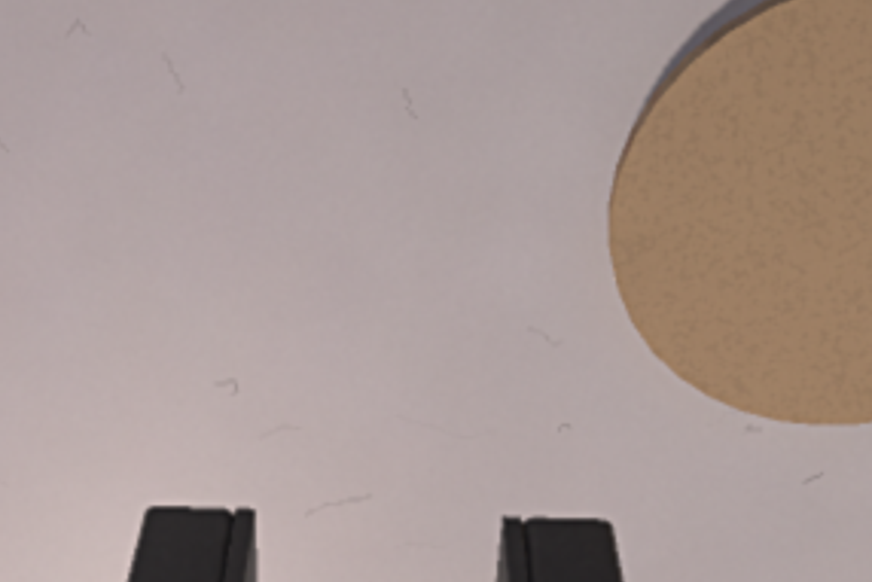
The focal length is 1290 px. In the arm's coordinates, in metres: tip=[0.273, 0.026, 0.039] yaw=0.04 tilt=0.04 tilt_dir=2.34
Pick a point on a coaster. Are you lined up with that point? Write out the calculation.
Coaster: at (870, 196)
Where the gripper would land: (397, 258)
Offset right in the picture: about 0.078 m
Offset up in the picture: about 0.018 m
Picture right, in the arm's axes = (cos(yaw), sin(yaw)) = (cos(0.04), sin(0.04)) = (0.999, 0.040)
Picture up, in the arm's axes = (-sin(yaw), cos(yaw)) = (-0.040, 0.999)
Move = offset right * picture right + offset up * picture up = 0.078 * (0.999, 0.040) + 0.018 * (-0.040, 0.999) = (0.077, 0.021) m
Goal = tip + move = (0.273, 0.026) + (0.077, 0.021) = (0.350, 0.047) m
Length of the move = sqrt(0.077^2 + 0.021^2) = 0.080 m
Lined up (within 0.02 m)? 0.080 >= 0.02, so no
